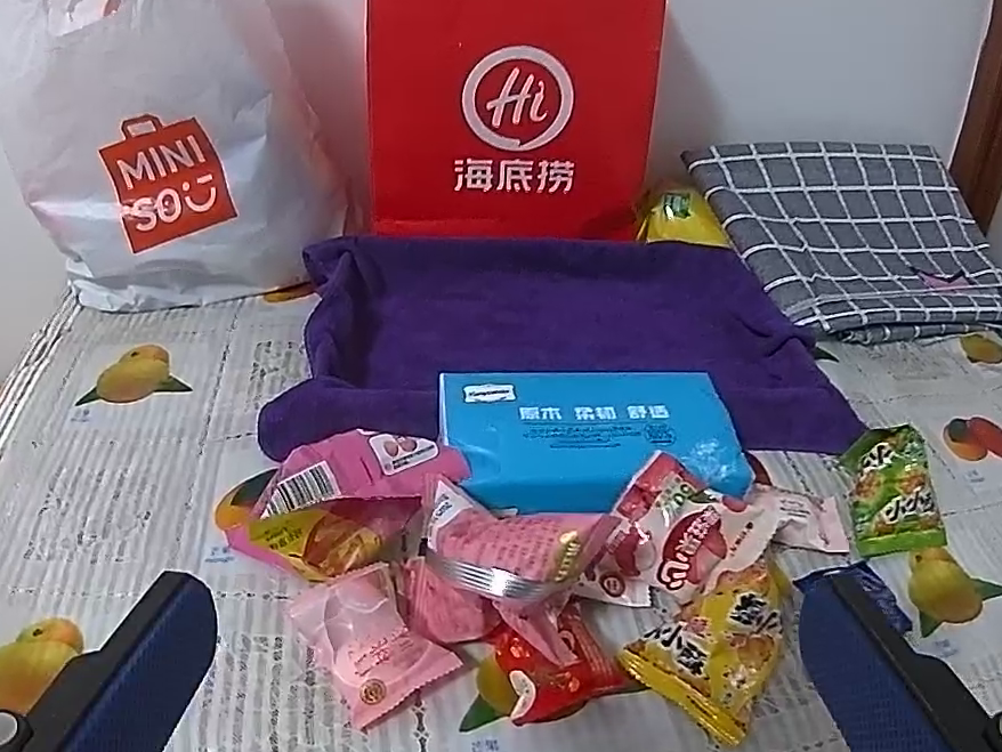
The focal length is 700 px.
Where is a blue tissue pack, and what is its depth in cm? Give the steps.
Position in the image: (549, 444)
Edges: (446, 442), (738, 442)
Apparent size = 738 - 446 = 292 px
Real size ≈ 14.9 cm
Distance = focal length · real size / apparent size = 700 · 14.9 / 292 = 35.7 cm
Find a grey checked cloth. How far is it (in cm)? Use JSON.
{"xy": [865, 243], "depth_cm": 61.0}
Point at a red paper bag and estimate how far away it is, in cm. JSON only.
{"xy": [510, 63], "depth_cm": 48.3}
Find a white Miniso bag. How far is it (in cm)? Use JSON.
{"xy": [155, 120], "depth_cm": 42.2}
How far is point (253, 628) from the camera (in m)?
0.306
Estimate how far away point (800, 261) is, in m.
0.564
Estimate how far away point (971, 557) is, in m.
0.360
